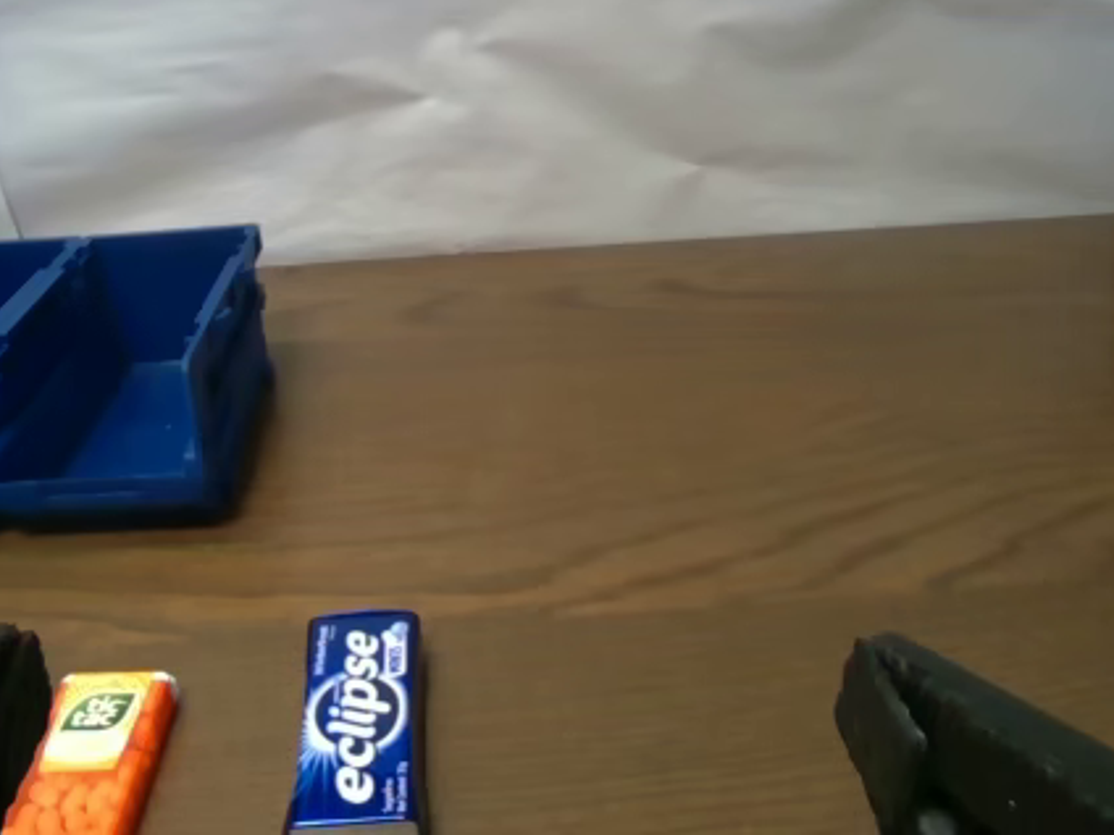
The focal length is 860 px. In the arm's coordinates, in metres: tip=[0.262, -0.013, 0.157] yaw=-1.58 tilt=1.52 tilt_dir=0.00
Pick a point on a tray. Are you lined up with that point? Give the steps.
Tray: pixel (116, 481)
Spot straight below the gripper: below the image
Gap right in the image ≈ -0.150 m
Gap up in the image ≈ 0.206 m
Image right, in the arm's axes = (cos(yaw), sin(yaw)) = (cos(-1.58), sin(-1.58)) = (-0.009, -1.000)
Image up, in the arm's axes = (-sin(yaw), cos(yaw)) = (1.000, -0.009)
Move = gap right * image right + gap up * image up = -0.150 * (-0.009, -1.000) + 0.206 * (1.000, -0.009) = (0.207, 0.148) m
Target = tip + move = (0.262, -0.013) + (0.207, 0.148) = (0.469, 0.135) m
Length of the move = sqrt(0.207^2 + 0.148^2) = 0.254 m
Lined up (within 0.02 m)? 0.254 >= 0.02, so no
